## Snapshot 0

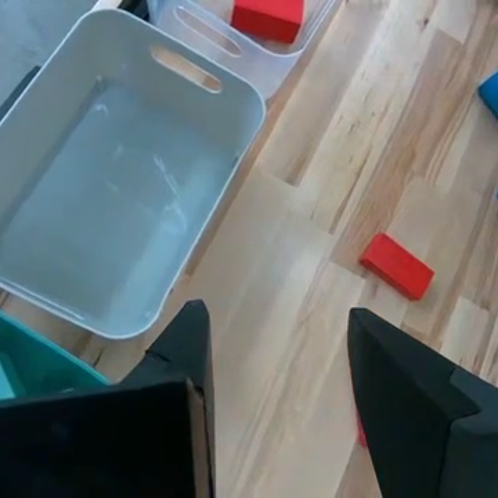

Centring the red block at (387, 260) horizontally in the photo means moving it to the left.
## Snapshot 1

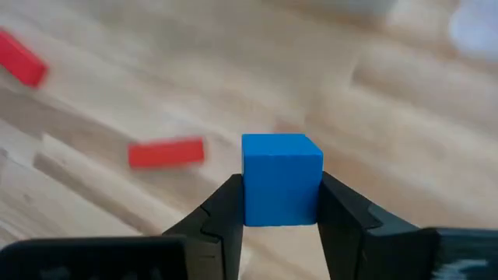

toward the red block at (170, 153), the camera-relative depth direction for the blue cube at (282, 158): farther
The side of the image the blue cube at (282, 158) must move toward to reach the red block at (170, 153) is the left.
